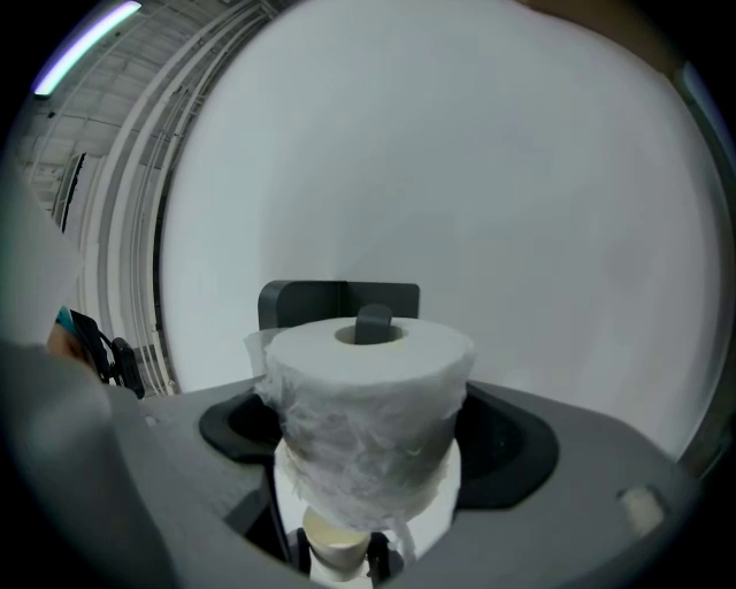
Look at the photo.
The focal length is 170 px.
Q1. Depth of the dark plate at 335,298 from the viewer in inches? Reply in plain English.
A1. The z-distance from the camera to the dark plate at 335,298 is 7.5 inches.

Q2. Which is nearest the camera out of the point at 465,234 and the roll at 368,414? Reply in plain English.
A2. Between the point at 465,234 and the roll at 368,414, the lens is nearest to the roll at 368,414.

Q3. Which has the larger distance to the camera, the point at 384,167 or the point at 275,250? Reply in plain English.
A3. Looking at the point at 384,167 and the point at 275,250, the one further back is the point at 275,250.

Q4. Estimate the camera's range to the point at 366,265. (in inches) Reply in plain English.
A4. The distance from the camera to the point at 366,265 is 7.6 inches.

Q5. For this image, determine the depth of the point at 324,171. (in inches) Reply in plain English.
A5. The point at 324,171 sits 8.1 inches from the camera.

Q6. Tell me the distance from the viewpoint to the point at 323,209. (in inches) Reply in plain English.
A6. The z-distance from the camera to the point at 323,209 is 8.2 inches.

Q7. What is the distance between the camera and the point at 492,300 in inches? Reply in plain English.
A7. The camera sees the point at 492,300 at a depth of 5.7 inches.

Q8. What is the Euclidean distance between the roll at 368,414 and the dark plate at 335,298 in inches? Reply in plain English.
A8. The distance of the roll at 368,414 from the dark plate at 335,298 is about 5.7 inches.

